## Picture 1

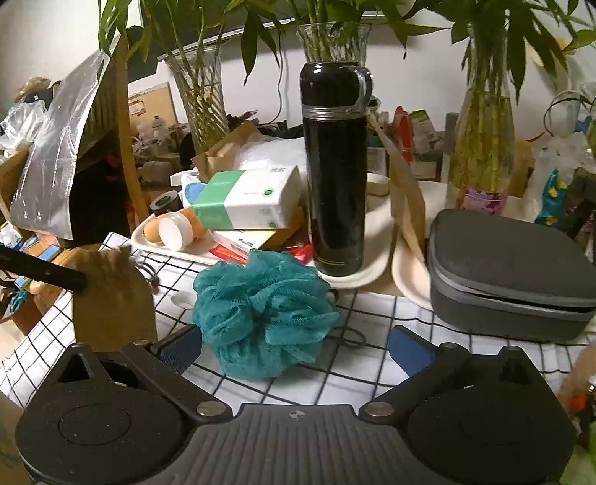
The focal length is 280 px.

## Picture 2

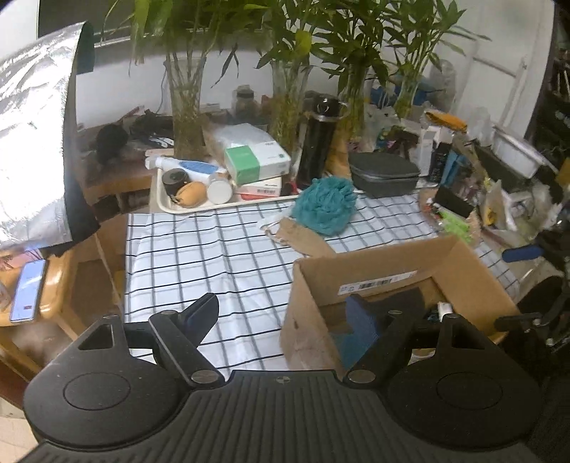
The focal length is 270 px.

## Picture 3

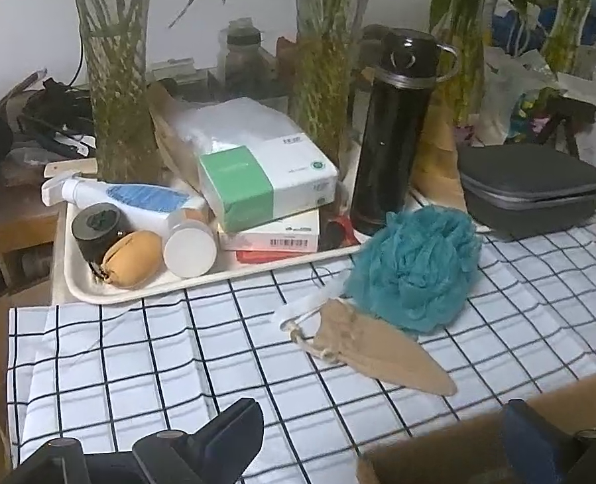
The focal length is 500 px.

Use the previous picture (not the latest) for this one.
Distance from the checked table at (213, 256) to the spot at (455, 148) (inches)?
30.2 in
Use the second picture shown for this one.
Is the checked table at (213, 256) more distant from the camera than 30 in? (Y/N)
N
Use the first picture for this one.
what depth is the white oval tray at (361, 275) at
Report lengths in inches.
12.9 in
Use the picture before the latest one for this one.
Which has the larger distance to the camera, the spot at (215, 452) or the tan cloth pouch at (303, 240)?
the tan cloth pouch at (303, 240)
